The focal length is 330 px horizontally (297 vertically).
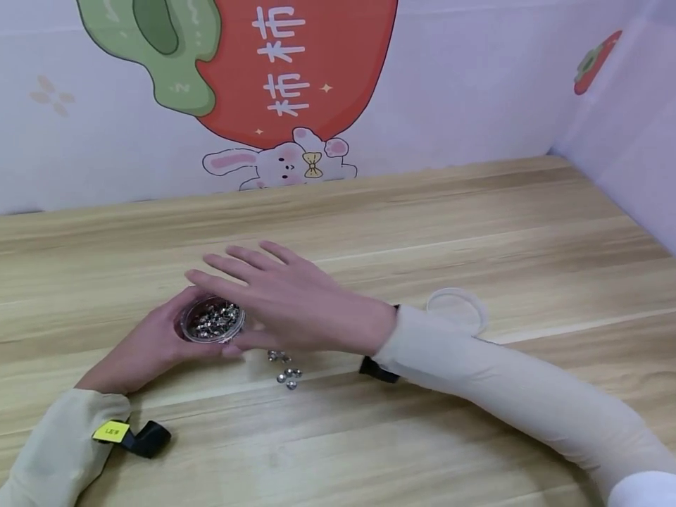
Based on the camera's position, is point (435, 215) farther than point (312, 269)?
Yes

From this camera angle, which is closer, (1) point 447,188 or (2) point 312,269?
(2) point 312,269

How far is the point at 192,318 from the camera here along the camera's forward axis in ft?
1.297

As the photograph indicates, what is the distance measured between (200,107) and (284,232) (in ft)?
0.693

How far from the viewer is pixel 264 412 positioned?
0.333 meters

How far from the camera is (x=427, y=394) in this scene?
0.344 metres

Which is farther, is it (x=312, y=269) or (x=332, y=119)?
(x=332, y=119)

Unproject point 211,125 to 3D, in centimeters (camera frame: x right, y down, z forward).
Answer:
(-17.7, -19.9, 46.4)

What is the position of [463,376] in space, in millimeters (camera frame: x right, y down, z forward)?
(97, 105, 255)

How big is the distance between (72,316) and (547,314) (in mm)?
570

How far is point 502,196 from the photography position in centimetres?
54.1

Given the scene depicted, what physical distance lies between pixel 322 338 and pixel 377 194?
0.349 meters

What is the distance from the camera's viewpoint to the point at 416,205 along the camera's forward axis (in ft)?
1.741

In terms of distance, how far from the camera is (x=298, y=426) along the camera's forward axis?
12.71 inches

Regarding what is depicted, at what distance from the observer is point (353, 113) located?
0.479 m

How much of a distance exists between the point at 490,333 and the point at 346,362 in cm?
17.1

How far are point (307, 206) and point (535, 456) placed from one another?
1.420 feet

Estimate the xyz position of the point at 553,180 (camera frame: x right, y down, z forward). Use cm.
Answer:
(36.7, -13.8, 56.4)

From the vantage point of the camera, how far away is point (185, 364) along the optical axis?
359 mm

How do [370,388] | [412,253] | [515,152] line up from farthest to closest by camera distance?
[515,152], [412,253], [370,388]

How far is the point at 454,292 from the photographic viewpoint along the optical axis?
421 millimetres

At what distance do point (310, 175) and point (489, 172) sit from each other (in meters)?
0.313

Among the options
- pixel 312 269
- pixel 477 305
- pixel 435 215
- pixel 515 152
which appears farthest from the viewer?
pixel 515 152
